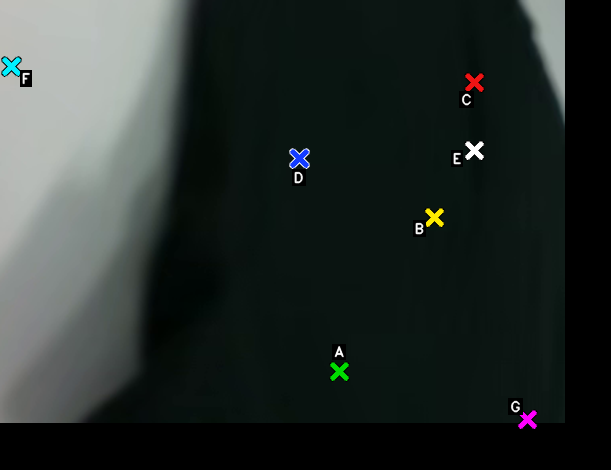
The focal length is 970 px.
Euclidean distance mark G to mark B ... 143 millimeters
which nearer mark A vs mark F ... mark F
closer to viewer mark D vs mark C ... mark D
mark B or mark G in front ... mark B
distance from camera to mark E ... 519 millimeters
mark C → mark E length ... 44 millimeters
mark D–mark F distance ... 132 millimeters
